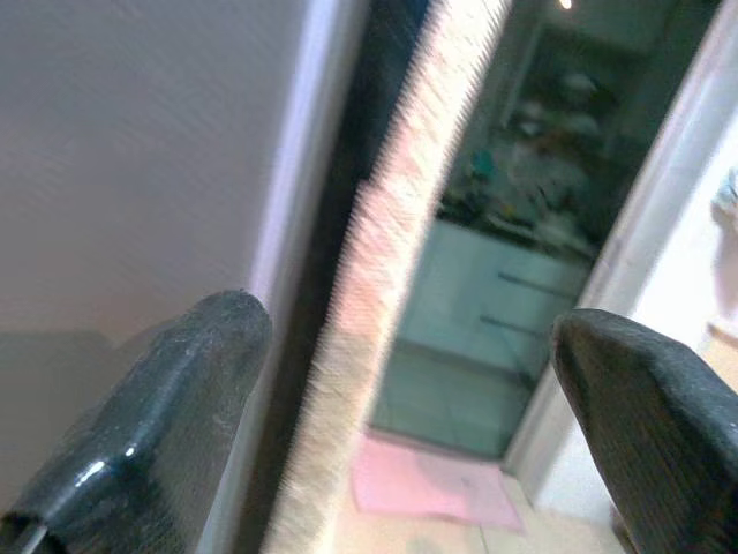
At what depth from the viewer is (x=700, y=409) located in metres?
0.060

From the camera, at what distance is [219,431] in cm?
7.6

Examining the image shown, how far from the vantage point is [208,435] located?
7.1 centimetres

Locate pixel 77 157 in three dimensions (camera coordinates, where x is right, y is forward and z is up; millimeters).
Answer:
(-74, 118, 31)

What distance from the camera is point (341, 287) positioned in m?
0.139

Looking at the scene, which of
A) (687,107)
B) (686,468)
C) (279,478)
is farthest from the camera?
(687,107)

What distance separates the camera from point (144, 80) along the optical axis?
112mm

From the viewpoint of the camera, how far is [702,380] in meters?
0.064

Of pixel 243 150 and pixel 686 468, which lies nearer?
pixel 686 468

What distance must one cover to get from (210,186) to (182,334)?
60mm

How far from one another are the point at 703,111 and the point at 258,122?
1311 millimetres

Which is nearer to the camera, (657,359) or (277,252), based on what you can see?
(657,359)

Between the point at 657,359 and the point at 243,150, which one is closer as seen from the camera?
the point at 657,359

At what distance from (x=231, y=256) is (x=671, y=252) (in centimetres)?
124.4

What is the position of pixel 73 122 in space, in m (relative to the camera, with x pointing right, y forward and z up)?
(-0.074, 0.115, 0.039)

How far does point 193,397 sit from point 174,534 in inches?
0.76

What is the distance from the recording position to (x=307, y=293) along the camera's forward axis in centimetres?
13.8

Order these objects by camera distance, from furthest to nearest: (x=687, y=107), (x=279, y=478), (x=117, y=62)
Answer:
(x=687, y=107) > (x=279, y=478) > (x=117, y=62)

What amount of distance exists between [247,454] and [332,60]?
4.92 inches

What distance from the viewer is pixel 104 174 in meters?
0.120

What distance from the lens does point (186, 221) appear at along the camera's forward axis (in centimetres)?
12.6

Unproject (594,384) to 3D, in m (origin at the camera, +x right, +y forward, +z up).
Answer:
(0.040, 0.083, -0.019)
